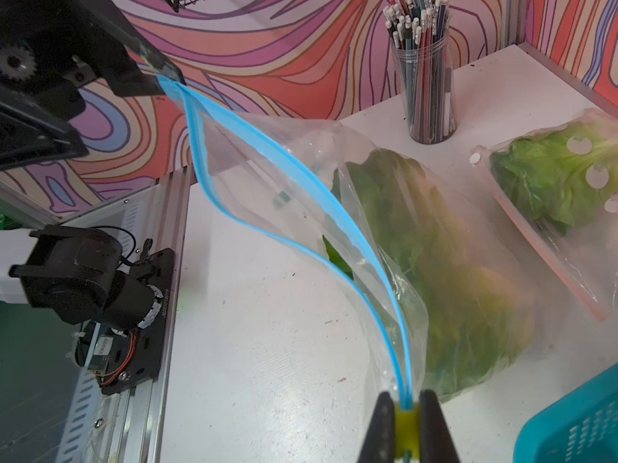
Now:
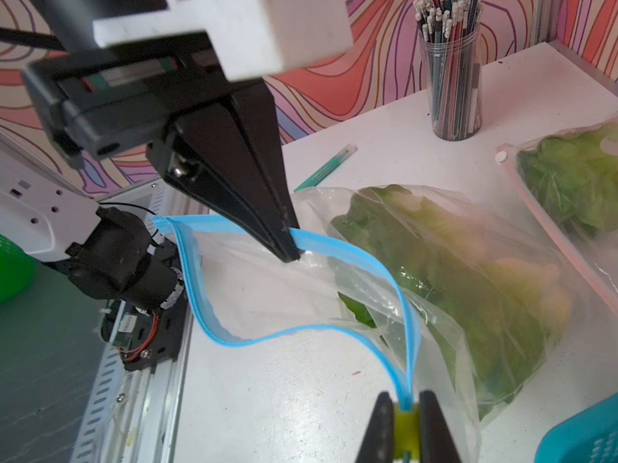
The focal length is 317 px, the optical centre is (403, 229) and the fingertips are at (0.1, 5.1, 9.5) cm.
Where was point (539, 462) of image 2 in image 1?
[518, 454]
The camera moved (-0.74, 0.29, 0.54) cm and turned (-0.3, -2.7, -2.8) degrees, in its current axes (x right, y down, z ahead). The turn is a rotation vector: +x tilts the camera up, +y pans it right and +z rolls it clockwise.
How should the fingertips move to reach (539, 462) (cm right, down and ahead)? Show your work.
Same point in image 1: (518, 454)
Lens distortion: small
Corrected for the turn = (518, 454) rotated by (0.3, 2.7, 2.8) degrees = (523, 461)
Disparity in x = 523 − 539 = -16 px
Pixels from centre = 523 − 403 = 120 px
Depth = (focal length × move right − pixels from centre × move ahead) / disparity = (317 × (-0.74) − 120 × 0.54) / (-16) = (-234.58 − 64.8) / (-16) = -299.38 / (-16) = 18.7 cm
Right of the camera ≈ 8.1 cm
Down from the camera ≈ 12.8 cm
Offset = (right, down, depth) − fingertips = (8.1, 12.8, 18.7) − (0.1, 5.1, 9.5) = (8.0, 7.7, 9.2) cm
Between the fingers? no
